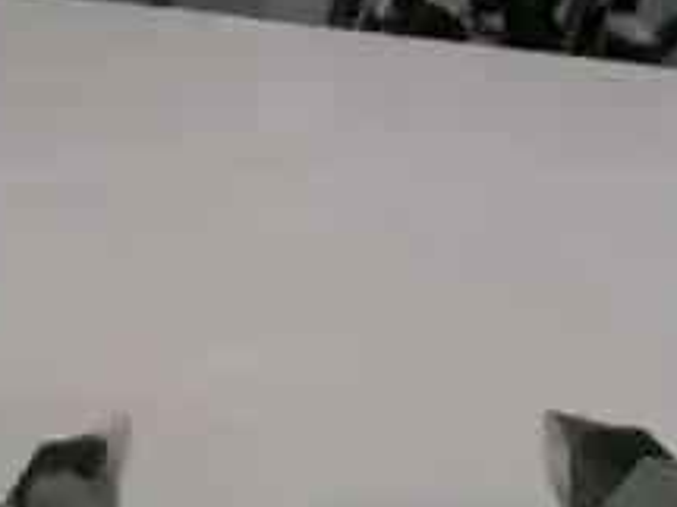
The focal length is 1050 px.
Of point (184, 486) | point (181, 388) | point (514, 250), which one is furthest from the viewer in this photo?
point (514, 250)

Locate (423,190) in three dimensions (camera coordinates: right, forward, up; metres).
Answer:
(0.038, 0.471, 0.028)

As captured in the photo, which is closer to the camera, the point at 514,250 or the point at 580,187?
the point at 514,250

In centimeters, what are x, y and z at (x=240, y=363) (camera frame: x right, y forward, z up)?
(-3.2, 33.8, -3.5)

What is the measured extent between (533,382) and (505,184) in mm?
156

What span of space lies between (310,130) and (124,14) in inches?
7.80

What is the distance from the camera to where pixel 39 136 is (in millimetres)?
473

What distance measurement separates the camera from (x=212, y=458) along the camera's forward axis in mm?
296

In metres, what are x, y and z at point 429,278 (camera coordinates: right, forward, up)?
(0.035, 0.401, -0.009)

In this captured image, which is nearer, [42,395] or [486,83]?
[42,395]

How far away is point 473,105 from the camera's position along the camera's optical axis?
575mm

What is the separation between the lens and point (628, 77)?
0.651m

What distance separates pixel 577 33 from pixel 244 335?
3.141 feet

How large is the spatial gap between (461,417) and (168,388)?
0.091 m

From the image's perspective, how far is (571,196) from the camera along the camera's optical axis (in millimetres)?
483

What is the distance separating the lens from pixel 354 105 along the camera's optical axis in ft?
1.820

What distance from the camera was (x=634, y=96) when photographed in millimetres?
616

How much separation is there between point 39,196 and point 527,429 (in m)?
0.220

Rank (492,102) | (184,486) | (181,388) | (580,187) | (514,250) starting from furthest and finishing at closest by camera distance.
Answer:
(492,102) → (580,187) → (514,250) → (181,388) → (184,486)

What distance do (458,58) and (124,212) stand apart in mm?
295

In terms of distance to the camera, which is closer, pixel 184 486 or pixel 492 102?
pixel 184 486

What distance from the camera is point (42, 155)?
1.499 ft

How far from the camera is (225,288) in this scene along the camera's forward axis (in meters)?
0.377
